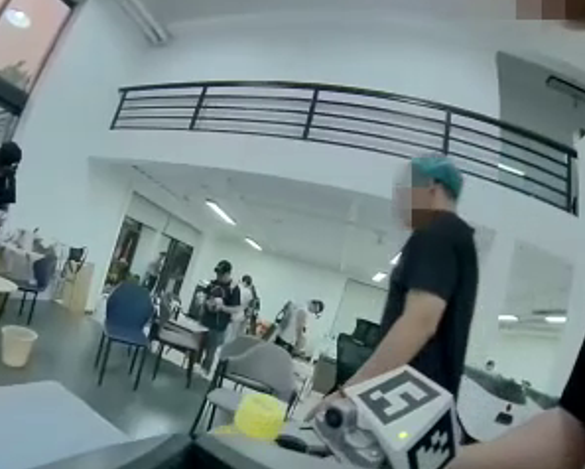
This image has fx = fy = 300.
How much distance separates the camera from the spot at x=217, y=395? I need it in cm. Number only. 157.9
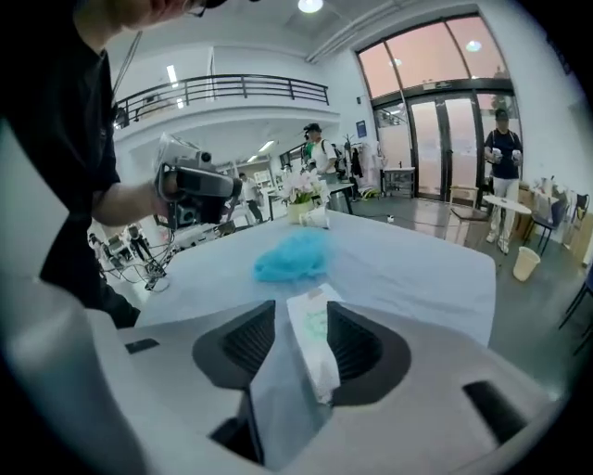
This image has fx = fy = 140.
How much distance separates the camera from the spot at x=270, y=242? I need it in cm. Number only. 42.0
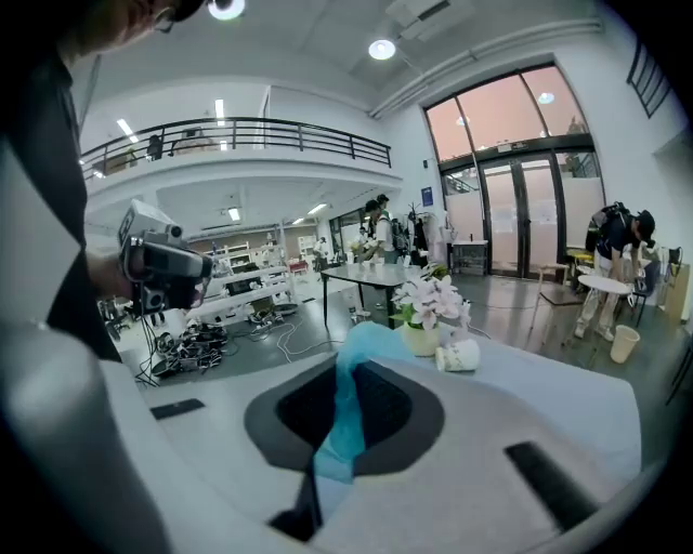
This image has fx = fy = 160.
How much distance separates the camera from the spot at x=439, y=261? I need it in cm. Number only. 356.0
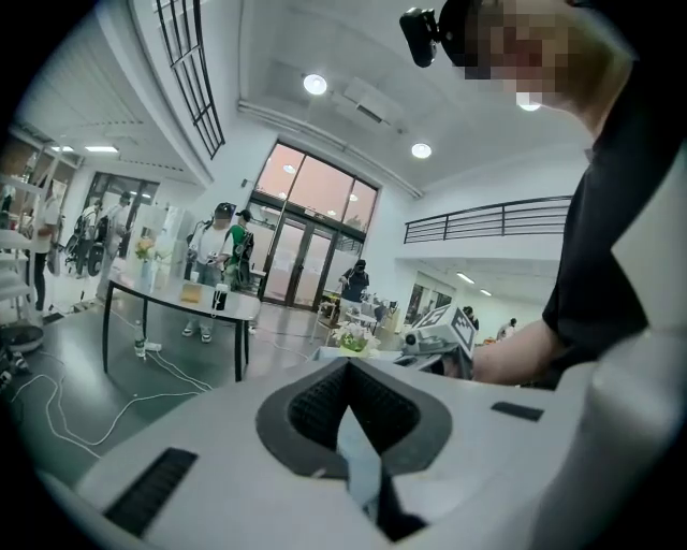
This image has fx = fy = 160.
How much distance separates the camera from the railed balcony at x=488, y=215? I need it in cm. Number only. 289.4
